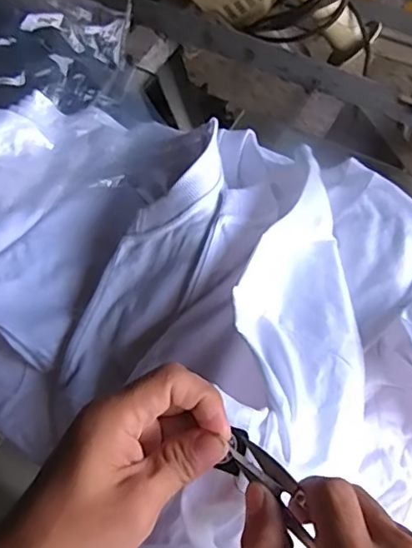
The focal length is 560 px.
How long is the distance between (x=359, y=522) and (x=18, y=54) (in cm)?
61.2

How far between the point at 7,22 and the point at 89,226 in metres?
0.259

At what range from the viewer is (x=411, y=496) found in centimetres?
46.6

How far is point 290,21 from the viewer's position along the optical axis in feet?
2.652

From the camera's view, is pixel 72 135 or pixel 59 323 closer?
pixel 59 323

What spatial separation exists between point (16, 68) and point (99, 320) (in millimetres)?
325

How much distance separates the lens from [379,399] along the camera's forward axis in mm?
481

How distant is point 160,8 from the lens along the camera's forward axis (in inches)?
36.09

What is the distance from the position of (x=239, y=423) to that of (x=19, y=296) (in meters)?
0.323

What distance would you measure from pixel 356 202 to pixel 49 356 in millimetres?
331

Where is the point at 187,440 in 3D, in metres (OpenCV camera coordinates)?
(-0.009, 0.083, 0.276)

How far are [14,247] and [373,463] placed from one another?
0.394 m

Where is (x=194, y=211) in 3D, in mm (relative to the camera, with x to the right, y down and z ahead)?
(-10, -56, 512)

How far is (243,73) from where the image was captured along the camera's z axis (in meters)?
2.147

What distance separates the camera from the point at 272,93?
6.841ft

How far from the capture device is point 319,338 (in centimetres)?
45.8

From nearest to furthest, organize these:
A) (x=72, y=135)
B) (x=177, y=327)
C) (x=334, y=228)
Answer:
(x=177, y=327) → (x=334, y=228) → (x=72, y=135)

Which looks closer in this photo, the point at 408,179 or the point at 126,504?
the point at 126,504

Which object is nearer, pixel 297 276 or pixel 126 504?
pixel 126 504

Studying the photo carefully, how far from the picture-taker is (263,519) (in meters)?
0.256

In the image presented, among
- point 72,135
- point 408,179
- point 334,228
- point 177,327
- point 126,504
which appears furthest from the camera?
point 408,179

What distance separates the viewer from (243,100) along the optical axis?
2140 millimetres

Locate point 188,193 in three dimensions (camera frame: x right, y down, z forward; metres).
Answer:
(-0.016, -0.072, 0.515)
